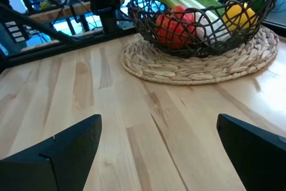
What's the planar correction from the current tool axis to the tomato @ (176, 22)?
To face the tomato @ (176, 22) head-on, the hand should translate 38 millimetres right and 71 millimetres up.
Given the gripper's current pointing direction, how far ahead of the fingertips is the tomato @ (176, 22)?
The gripper's remaining advance to be level with the tomato @ (176, 22) is 239 millimetres.
